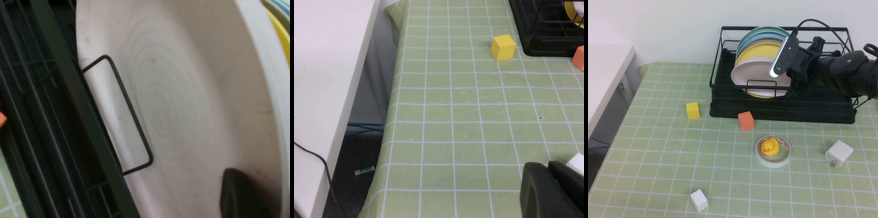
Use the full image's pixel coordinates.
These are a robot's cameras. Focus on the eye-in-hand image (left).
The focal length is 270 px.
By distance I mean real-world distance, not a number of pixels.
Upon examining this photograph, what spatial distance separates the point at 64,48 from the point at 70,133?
0.321ft

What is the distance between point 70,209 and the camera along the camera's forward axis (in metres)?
0.213

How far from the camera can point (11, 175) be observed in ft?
0.680

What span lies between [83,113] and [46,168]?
0.086 m

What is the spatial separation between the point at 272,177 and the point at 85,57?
6.10 inches

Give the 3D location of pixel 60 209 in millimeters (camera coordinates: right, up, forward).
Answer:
(-63, -70, 207)

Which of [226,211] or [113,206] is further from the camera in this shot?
[113,206]

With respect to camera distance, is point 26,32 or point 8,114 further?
point 26,32

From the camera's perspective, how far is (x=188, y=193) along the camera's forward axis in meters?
0.162

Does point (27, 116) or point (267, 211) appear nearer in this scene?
point (267, 211)

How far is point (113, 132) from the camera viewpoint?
210mm

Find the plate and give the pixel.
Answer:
(180,99)

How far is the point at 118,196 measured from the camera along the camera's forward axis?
0.466 feet

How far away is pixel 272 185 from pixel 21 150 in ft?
0.577

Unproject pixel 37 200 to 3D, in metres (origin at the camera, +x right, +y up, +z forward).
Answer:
(-0.078, -0.063, 0.204)

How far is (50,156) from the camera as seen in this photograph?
0.707 ft

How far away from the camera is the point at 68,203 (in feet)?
0.699

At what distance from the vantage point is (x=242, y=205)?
0.086 metres
